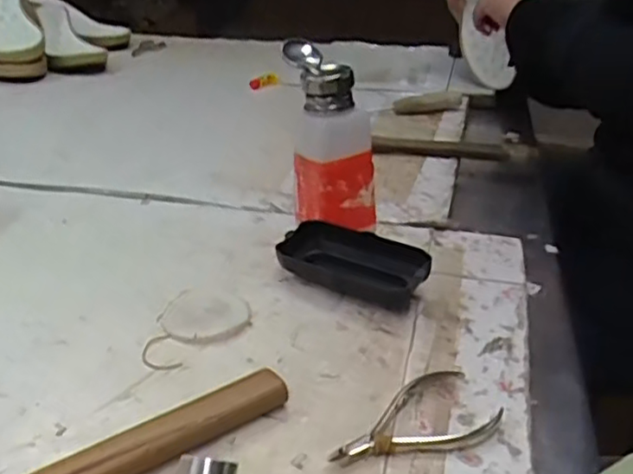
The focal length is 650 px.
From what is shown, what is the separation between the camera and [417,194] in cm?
62.9

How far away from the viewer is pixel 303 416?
36.5 cm

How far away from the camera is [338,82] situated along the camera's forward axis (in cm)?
48.7

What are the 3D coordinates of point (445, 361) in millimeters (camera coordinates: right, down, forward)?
(81, 77, 406)

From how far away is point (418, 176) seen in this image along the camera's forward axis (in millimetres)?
667

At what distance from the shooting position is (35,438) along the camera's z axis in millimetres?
351

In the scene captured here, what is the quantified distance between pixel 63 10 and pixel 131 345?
3.083ft

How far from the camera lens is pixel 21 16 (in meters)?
1.04

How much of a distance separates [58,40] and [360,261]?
2.654 feet

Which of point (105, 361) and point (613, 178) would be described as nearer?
point (105, 361)

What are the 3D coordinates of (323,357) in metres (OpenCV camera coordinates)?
(0.005, 0.076, 0.409)

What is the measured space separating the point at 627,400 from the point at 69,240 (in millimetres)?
801

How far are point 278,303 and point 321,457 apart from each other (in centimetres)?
14.5

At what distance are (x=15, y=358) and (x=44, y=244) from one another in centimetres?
15.2

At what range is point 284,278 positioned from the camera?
487 millimetres

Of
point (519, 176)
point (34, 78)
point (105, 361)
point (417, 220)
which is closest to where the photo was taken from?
point (105, 361)

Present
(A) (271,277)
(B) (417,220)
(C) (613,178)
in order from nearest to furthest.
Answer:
(A) (271,277), (B) (417,220), (C) (613,178)

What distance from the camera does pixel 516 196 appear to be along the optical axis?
0.73 metres

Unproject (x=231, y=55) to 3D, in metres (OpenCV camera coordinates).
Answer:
(-0.144, -0.307, 1.100)

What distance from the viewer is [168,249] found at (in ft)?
1.74

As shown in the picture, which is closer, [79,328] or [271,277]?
[79,328]

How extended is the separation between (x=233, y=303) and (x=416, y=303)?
130mm

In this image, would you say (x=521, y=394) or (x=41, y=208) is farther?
(x=41, y=208)
